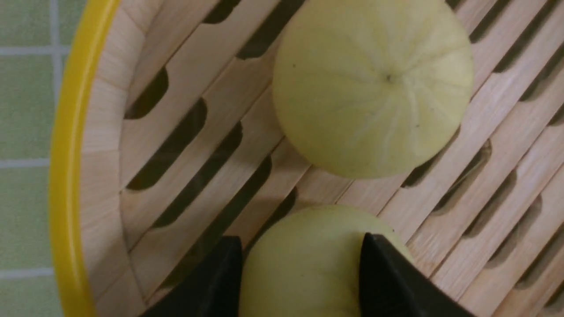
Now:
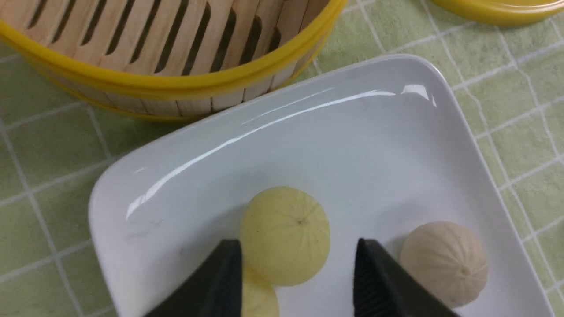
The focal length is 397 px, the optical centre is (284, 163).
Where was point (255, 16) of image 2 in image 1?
out of view
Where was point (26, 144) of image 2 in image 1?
out of view
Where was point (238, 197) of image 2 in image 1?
out of view
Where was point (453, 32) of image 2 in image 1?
out of view
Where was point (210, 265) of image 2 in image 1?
on the gripper
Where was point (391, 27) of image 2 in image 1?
out of view
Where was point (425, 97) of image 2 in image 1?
out of view
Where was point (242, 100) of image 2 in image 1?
out of view
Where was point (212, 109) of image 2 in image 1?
out of view
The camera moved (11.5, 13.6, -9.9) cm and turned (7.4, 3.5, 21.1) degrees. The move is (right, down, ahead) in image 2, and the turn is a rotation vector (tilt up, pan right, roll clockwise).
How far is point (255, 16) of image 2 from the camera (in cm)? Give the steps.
Match in image 1: out of view, so can't triangulate
Estimated depth ≈ 24.3 cm
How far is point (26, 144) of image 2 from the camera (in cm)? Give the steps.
Match in image 1: out of view, so can't triangulate
Estimated depth ≈ 23.2 cm
